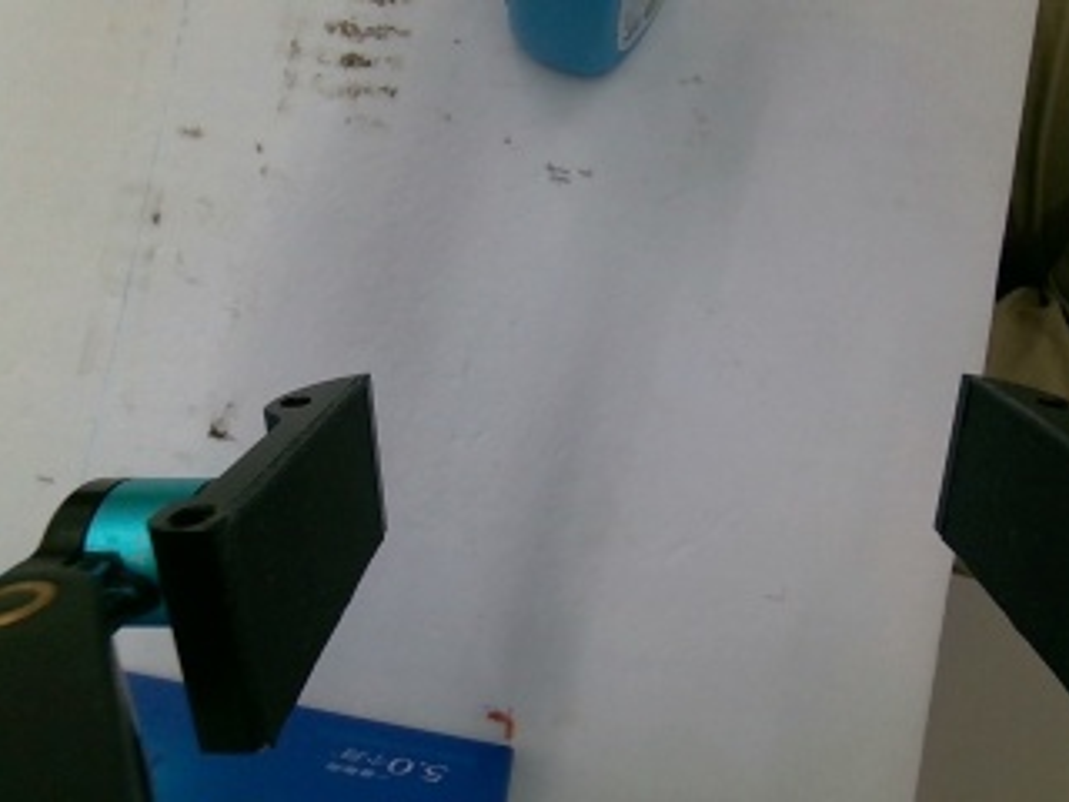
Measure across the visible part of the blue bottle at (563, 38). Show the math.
Physical size: about 4.1 cm
Endpoints: (519, 38), (639, 38)
Size in the image = 639 - 519 = 120 px
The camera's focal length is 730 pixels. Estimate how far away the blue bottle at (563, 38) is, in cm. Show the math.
Distance = focal length * physical size / size in the image = 730 * 4.1 / 120 = 24.9 cm
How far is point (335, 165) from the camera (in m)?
0.250
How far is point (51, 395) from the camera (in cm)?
24.1
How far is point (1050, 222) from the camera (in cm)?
44.4
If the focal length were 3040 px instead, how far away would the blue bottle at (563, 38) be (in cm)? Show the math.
Distance = focal length * physical size / size in the image = 3040 * 4.1 / 120 = 103.9 cm
